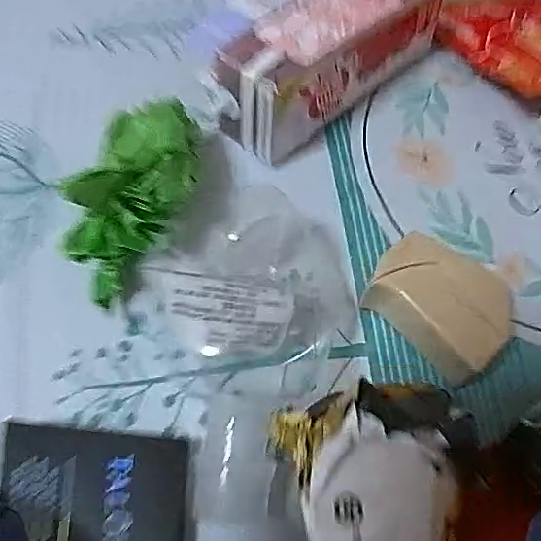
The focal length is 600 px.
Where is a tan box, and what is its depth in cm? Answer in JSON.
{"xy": [439, 302], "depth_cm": 22.8}
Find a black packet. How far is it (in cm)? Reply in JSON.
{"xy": [104, 506], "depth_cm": 20.5}
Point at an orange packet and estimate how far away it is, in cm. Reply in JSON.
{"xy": [526, 40], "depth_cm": 29.4}
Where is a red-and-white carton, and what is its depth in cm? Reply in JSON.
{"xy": [332, 54], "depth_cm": 23.9}
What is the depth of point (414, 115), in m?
0.294
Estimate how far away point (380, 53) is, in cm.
26.9
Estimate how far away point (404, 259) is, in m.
0.234
